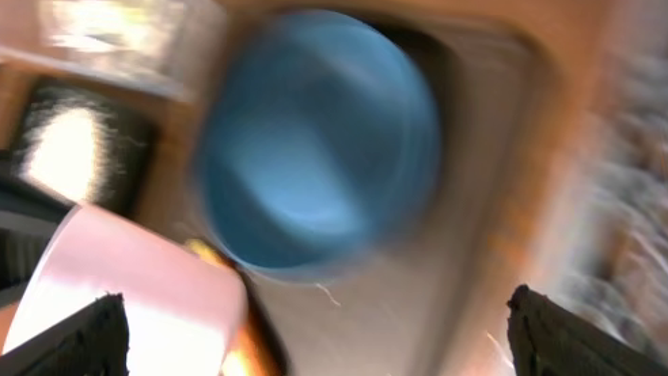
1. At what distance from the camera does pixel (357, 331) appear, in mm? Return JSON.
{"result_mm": 337}
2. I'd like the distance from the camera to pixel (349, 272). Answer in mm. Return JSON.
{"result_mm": 348}
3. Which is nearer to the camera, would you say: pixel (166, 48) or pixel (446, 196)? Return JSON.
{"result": "pixel (446, 196)"}
